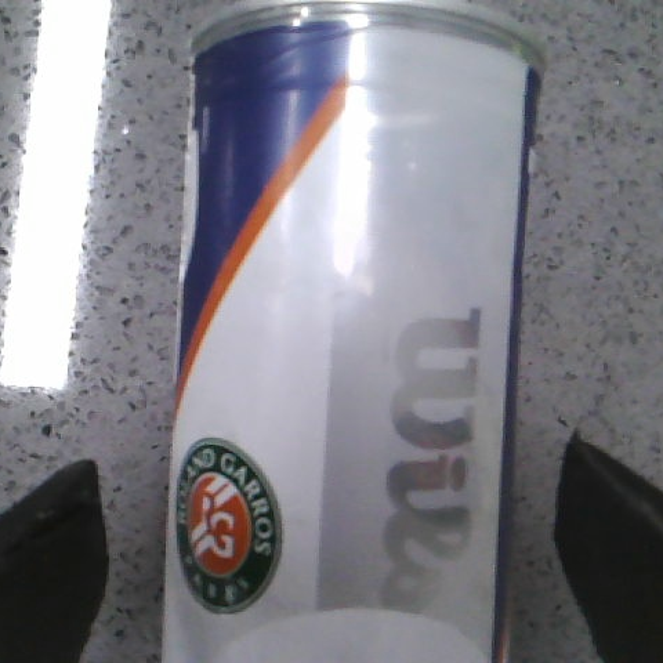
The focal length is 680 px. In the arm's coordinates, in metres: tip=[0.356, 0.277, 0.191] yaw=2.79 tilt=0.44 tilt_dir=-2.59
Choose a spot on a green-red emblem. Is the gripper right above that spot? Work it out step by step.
Green-red emblem: pixel (228, 525)
Where the gripper would land: (336, 502)
Error right in the image ≈ -0.020 m
Error up in the image ≈ 0.002 m
Image right, in the arm's axes = (cos(yaw), sin(yaw)) = (cos(2.79), sin(2.79)) = (-0.939, 0.344)
Image up, in the arm's axes = (-sin(yaw), cos(yaw)) = (-0.344, -0.939)
Move = error right × image right + error up × image up = -0.020 × (-0.939, 0.344) + 0.002 × (-0.344, -0.939) = (0.018, -0.009) m
Target = tip + move = (0.356, 0.277) + (0.018, -0.009) = (0.374, 0.268) m
Distance to move = √(0.018² + (-0.009)²) = 0.02012 m
Lined up (within 0.02 m)? 0.02012 ≥ 0.02, so no
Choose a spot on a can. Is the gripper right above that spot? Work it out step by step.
Can: pixel (350, 275)
Where the gripper would land: (336, 502)
Error right in the image ≈ -0.003 m
Error up in the image ≈ 0.038 m
Image right, in the arm's axes = (cos(yaw), sin(yaw)) = (cos(2.79), sin(2.79)) = (-0.939, 0.344)
Image up, in the arm's axes = (-sin(yaw), cos(yaw)) = (-0.344, -0.939)
Move = error right × image right + error up × image up = -0.003 × (-0.939, 0.344) + 0.038 × (-0.344, -0.939) = (-0.010, -0.037) m
Target = tip + move = (0.356, 0.277) + (-0.010, -0.037) = (0.346, 0.240) m
Distance to move = √((-0.010)² + (-0.037)²) = 0.038 m
Lined up (within 0.02 m)? 0.038 ≥ 0.02, so no
